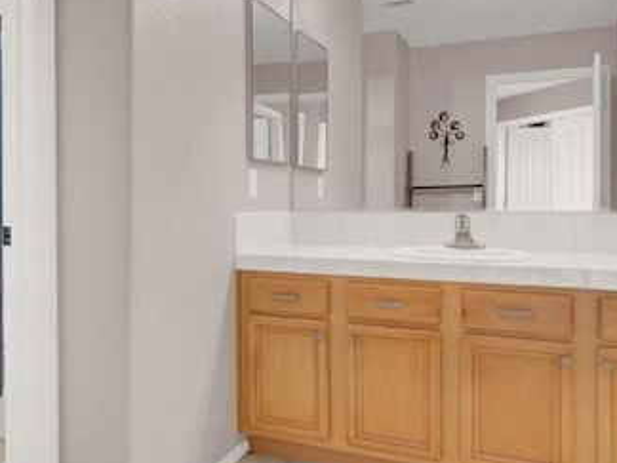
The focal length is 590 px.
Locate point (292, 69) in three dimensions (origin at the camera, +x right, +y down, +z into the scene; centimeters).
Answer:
(-8, -77, 278)

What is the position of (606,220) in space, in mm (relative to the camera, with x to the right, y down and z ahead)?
(1175, -51, 2433)

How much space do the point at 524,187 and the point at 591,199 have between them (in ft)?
0.83

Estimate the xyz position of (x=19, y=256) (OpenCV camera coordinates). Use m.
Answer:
(-0.86, 0.07, 1.72)

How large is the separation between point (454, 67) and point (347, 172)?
0.66 metres

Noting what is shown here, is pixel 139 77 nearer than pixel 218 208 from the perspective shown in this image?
Yes

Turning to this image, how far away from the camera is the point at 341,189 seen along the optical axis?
9.27 ft

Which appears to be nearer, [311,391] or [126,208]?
[126,208]

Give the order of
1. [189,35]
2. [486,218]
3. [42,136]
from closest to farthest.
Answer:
[42,136] < [189,35] < [486,218]

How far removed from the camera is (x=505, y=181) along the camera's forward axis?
2.57 m

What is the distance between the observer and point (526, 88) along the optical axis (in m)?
2.55

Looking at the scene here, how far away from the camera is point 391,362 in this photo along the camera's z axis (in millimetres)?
2180

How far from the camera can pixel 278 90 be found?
266cm

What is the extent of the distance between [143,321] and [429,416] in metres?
1.05

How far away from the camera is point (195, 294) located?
6.86 ft

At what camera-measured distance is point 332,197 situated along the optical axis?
284 cm

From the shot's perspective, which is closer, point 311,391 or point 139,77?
point 139,77

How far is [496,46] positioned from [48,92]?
1840 millimetres

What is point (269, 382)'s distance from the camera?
7.76 ft

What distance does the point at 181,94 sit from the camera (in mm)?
1973

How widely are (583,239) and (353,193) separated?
0.98 meters

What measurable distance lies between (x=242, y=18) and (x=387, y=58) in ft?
2.35

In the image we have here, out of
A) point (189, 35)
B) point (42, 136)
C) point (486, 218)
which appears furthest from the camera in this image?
point (486, 218)
